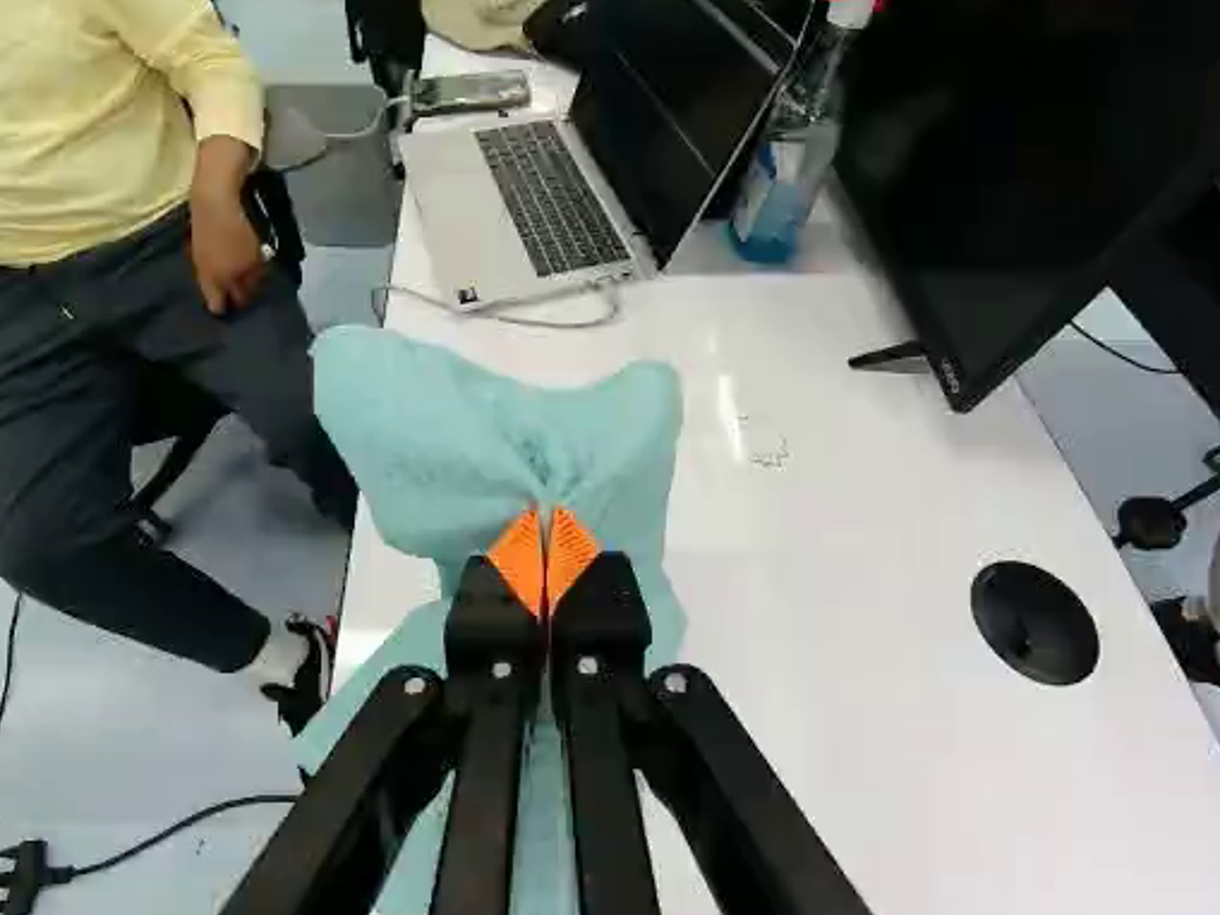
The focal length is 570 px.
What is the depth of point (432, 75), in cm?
80.3
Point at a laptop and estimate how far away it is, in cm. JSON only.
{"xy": [535, 204], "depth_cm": 64.4}
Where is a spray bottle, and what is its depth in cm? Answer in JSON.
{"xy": [796, 149], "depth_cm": 52.7}
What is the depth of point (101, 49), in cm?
66.5
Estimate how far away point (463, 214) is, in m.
0.635
